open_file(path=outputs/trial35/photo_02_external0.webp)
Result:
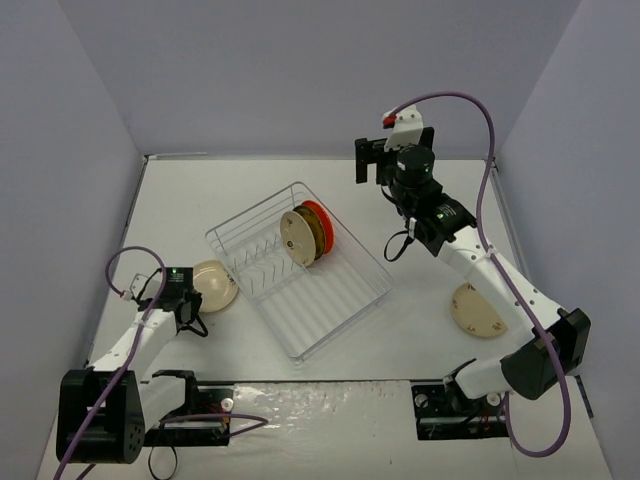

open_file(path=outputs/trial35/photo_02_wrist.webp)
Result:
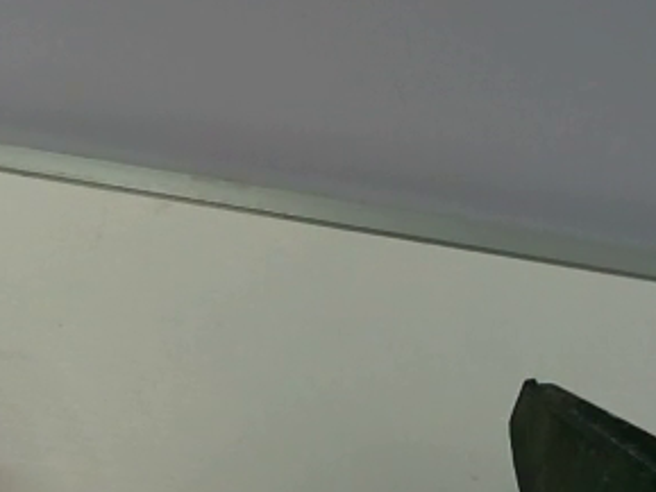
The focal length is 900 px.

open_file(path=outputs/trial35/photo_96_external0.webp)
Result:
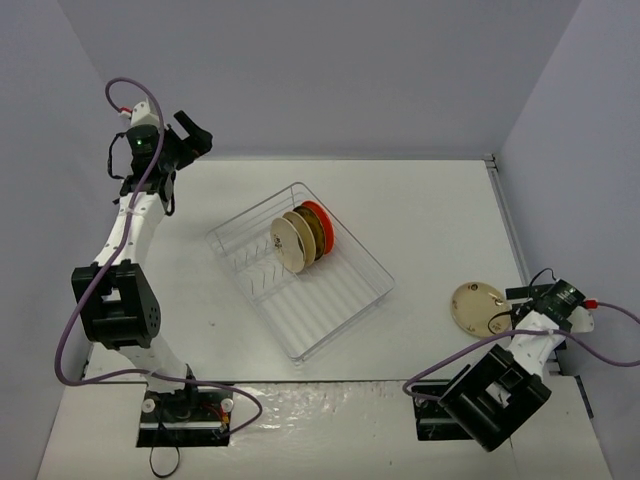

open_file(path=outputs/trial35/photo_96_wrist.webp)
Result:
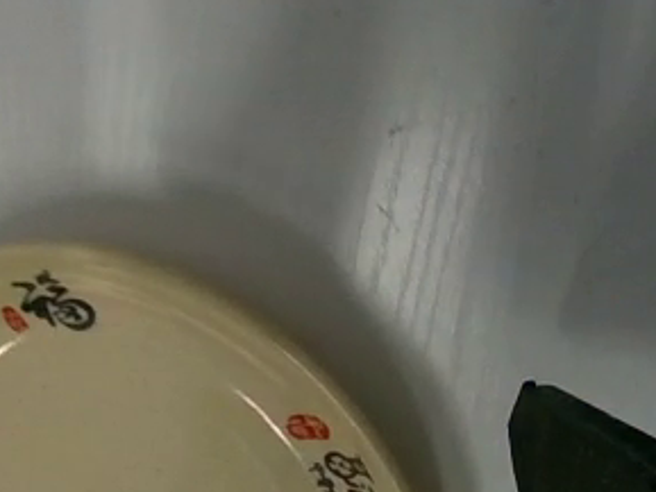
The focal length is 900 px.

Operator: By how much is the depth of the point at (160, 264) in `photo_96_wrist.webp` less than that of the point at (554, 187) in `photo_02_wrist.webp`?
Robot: 43.8 centimetres
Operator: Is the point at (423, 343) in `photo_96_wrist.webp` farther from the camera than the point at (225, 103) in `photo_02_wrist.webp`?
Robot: no
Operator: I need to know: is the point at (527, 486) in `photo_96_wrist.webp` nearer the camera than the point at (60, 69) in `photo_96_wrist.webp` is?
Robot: yes
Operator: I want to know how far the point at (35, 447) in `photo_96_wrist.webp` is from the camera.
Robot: approximately 21.1 centimetres
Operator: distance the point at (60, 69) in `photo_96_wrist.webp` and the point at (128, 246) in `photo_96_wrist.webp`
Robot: approximately 3.9 centimetres
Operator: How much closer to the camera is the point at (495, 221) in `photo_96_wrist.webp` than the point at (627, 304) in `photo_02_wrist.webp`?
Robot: 45.0 centimetres
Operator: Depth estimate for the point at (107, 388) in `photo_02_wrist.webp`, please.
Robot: approximately 52.2 centimetres
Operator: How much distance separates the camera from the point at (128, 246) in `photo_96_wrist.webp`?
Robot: approximately 18.9 centimetres
